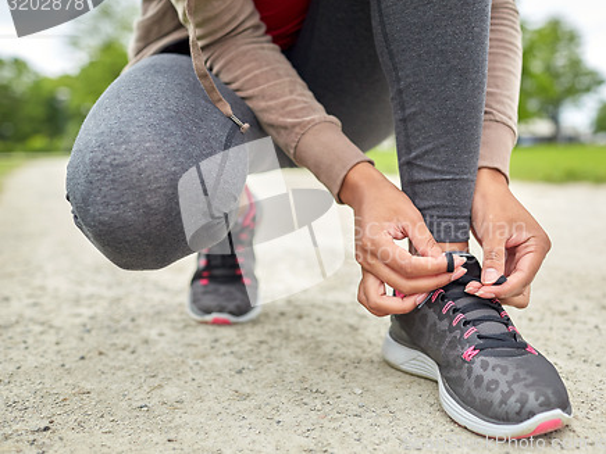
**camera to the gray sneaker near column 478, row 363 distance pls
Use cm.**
75 centimetres.

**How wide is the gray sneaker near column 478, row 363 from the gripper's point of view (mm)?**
That'd be about 99 millimetres.

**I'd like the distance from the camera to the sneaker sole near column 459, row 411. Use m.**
Approximately 0.75 metres.

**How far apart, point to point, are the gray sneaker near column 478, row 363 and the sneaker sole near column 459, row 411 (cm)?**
That's roughly 5 centimetres.

